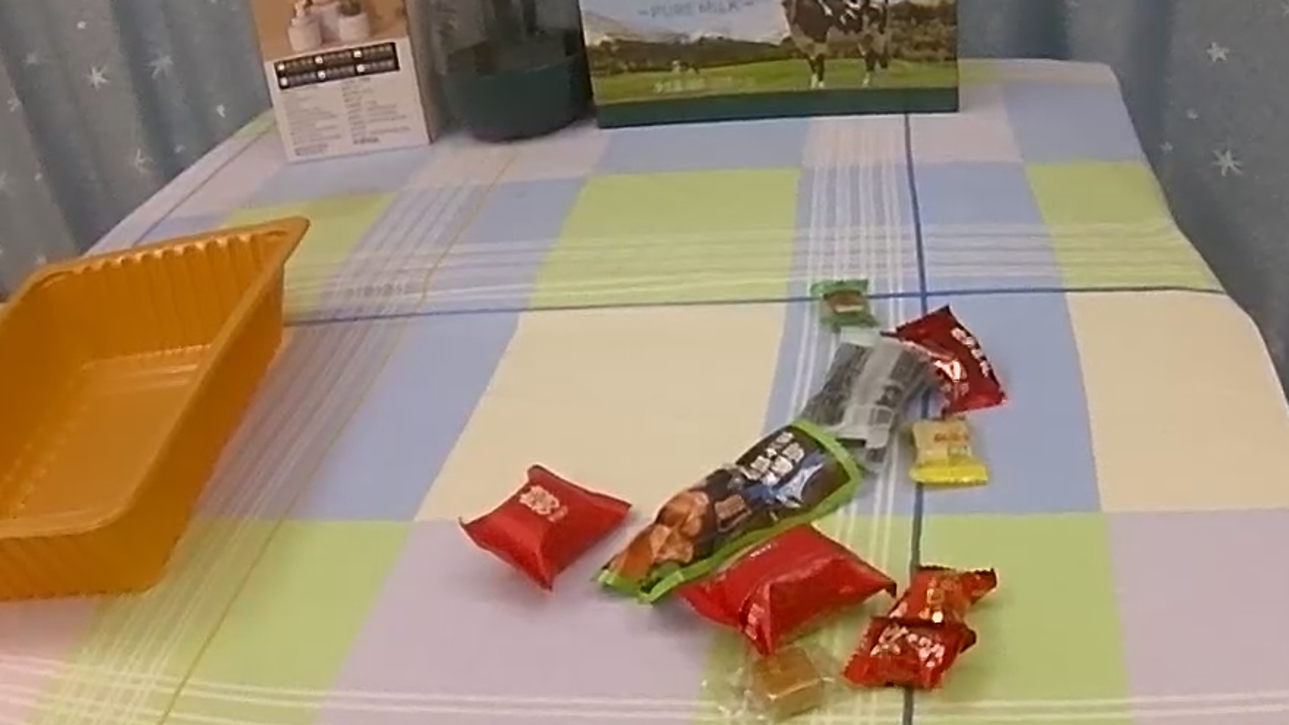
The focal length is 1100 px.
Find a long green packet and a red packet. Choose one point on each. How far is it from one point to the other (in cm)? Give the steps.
Long green packet: pixel (797, 470), depth ~ 44.1 cm
Red packet: pixel (545, 523), depth ~ 41.6 cm
Gap across the image ~ 9.9 cm
Depth gap = 44.1 - 41.6 = 2.5 cm
Straight-line distance = sqrt(gap across the image**2 + depth gap**2) = sqrt(9.9**2 + 2.5**2) = 10.2 cm
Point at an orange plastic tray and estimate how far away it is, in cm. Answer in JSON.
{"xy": [57, 465], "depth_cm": 51.8}
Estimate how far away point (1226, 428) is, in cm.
46.7
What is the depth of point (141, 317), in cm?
58.4
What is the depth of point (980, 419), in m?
0.485
